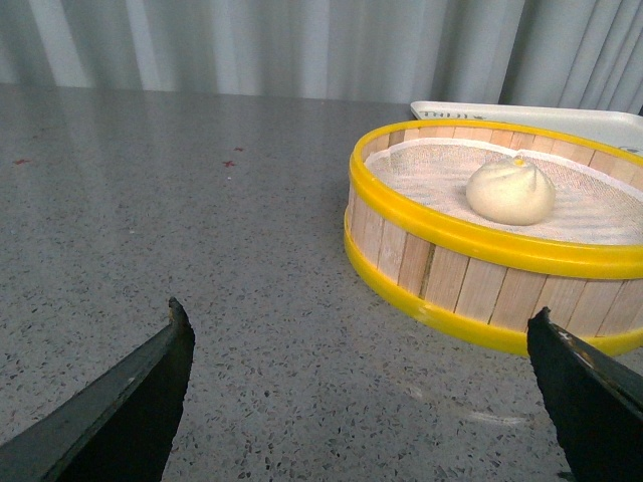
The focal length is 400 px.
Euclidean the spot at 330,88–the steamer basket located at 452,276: 59.7 cm
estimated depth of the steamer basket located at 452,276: 20.5 cm
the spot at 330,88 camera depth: 71.9 cm
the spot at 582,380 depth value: 8.0 cm
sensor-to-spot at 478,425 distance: 17.5 cm
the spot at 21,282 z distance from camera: 24.3 cm
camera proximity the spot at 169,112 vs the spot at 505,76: the spot at 169,112
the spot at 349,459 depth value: 15.9 cm
